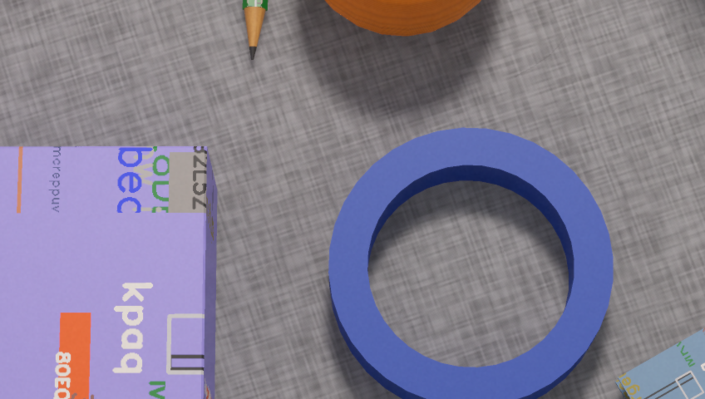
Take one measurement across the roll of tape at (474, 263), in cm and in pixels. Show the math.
Physical size: about 10.4 cm
Endpoints: (329, 263), (613, 263)
Size in pixels = 613 - 329 = 284 px
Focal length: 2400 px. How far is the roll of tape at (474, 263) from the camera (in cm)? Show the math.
Distance from the camera = focal length * physical size / size in pixels = 2400 * 10.4 / 284 = 87.9 cm
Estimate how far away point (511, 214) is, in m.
0.911
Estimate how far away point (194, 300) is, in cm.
83.6
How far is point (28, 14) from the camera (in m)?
0.930
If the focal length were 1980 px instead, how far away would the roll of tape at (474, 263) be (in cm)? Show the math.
Distance from the camera = focal length * physical size / size in pixels = 1980 * 10.4 / 284 = 72.5 cm
